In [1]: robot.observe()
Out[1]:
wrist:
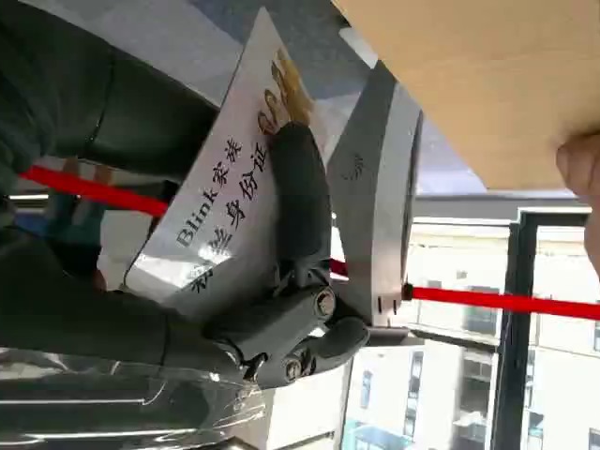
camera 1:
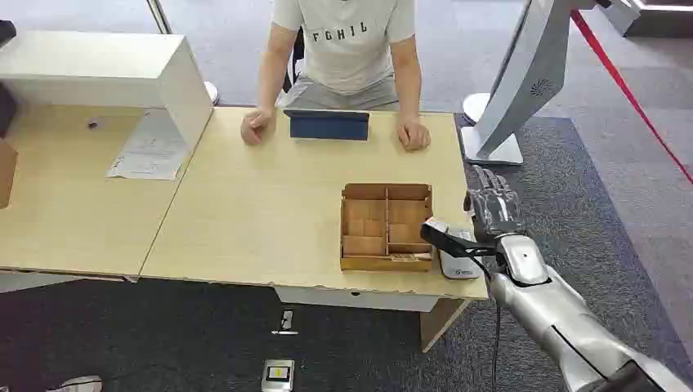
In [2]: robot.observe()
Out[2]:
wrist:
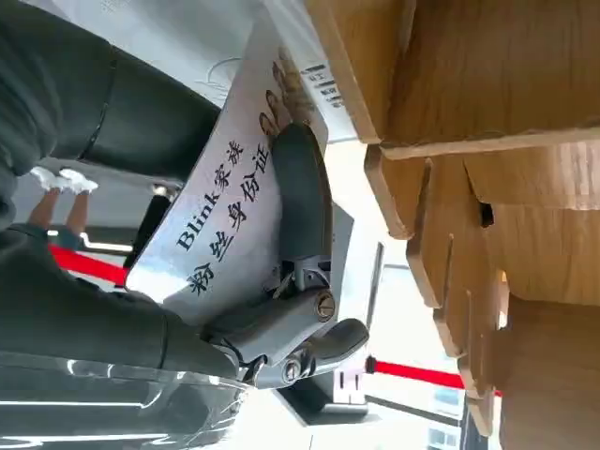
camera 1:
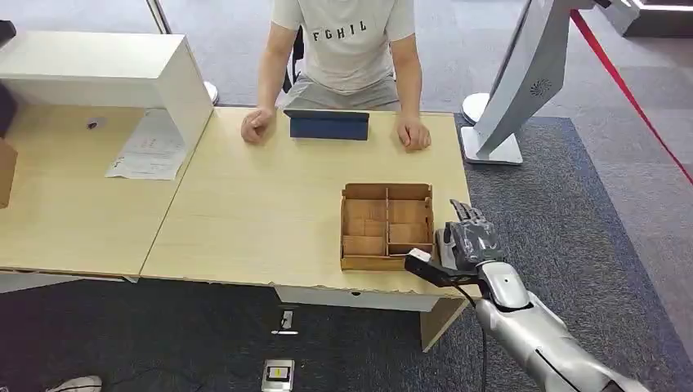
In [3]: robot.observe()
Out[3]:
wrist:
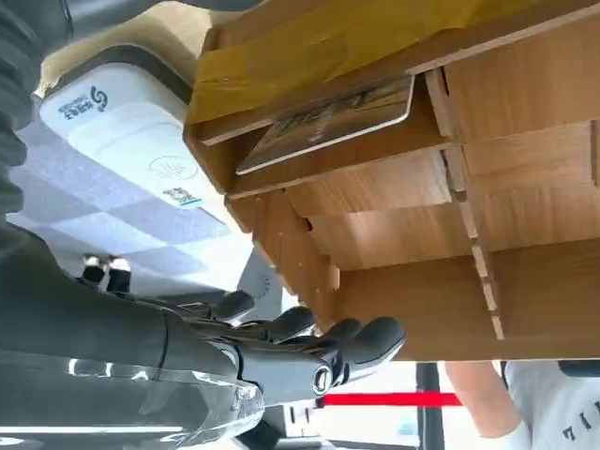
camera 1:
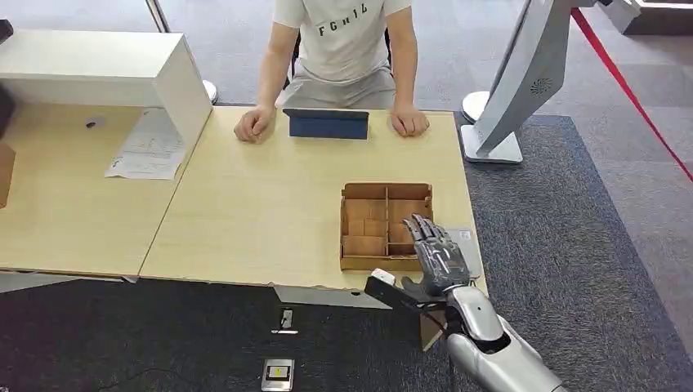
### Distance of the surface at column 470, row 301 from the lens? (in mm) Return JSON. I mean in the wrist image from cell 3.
{"result_mm": 240}

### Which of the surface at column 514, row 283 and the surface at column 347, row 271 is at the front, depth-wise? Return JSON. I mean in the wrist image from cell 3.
{"result": "surface at column 514, row 283"}

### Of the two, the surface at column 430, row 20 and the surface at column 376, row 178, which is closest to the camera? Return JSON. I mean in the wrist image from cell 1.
{"result": "surface at column 430, row 20"}

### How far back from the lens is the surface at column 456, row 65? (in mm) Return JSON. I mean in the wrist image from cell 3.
{"result_mm": 151}

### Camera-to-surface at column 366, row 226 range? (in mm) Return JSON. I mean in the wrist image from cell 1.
{"result_mm": 1176}

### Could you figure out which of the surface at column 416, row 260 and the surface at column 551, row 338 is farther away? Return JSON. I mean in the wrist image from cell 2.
{"result": "surface at column 551, row 338"}

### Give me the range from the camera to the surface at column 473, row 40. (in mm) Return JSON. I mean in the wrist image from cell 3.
{"result_mm": 126}

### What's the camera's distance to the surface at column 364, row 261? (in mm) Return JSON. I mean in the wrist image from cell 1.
{"result_mm": 1160}

